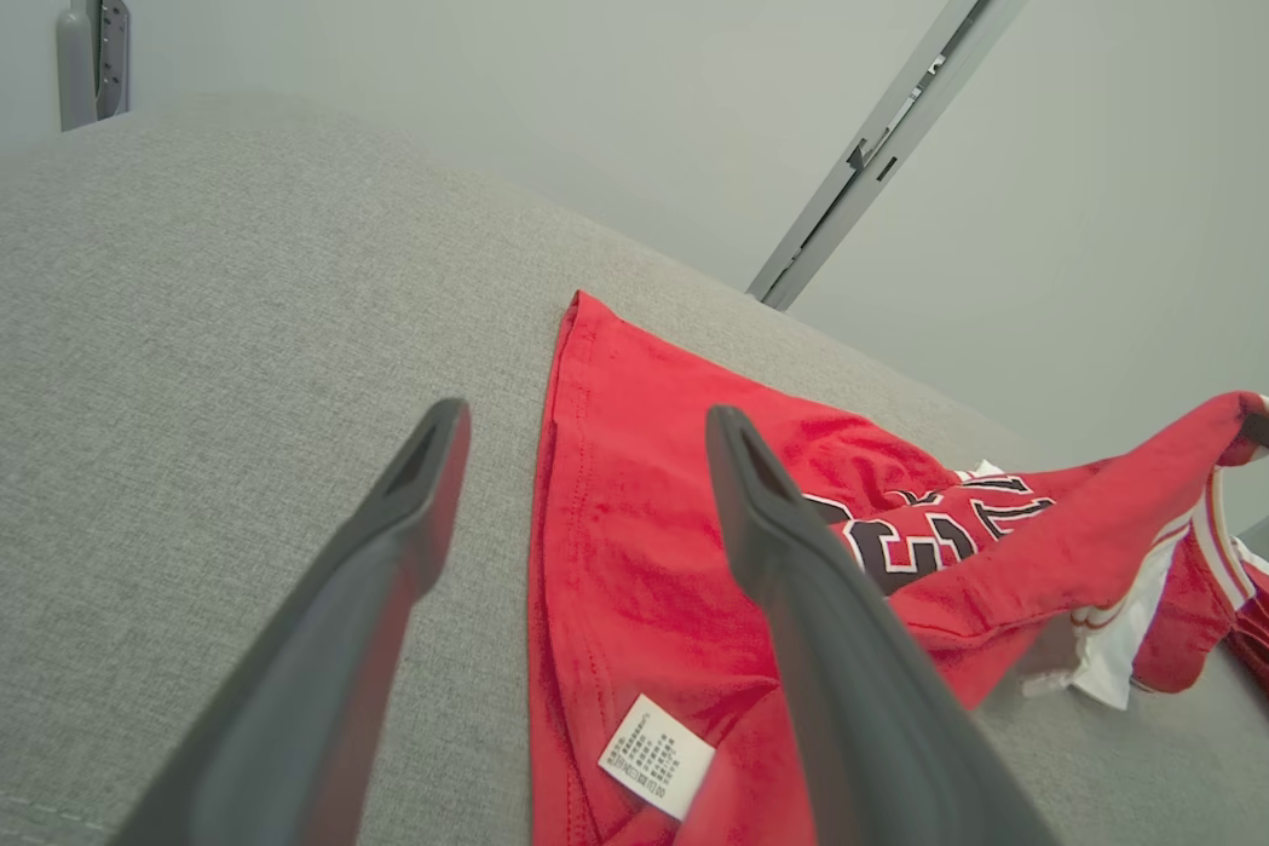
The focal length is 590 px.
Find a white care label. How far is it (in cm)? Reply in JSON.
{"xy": [657, 757], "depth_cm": 19.7}
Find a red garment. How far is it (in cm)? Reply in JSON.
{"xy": [646, 626], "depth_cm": 22.4}
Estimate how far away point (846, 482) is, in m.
0.330
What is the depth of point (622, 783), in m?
0.191
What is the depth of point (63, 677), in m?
0.157
